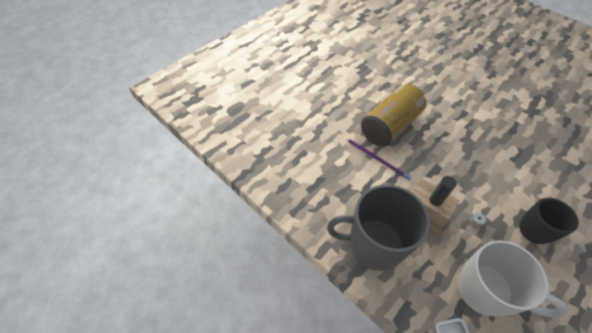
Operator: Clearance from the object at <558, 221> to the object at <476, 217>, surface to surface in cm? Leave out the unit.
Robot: 5
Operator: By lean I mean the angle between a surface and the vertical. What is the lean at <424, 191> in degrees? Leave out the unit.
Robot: 90
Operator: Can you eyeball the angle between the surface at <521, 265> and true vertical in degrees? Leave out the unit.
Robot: 3
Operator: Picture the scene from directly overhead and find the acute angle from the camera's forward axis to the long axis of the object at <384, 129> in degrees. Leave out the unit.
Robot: 42
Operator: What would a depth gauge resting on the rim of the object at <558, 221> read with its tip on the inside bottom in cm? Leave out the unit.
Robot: 5
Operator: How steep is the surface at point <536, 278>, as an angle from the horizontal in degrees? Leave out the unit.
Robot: 89
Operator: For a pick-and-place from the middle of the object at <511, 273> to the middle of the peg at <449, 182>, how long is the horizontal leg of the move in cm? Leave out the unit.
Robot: 13
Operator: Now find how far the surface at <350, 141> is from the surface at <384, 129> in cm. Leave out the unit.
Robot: 7
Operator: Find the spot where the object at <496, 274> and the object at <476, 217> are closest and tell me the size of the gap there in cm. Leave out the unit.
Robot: 6
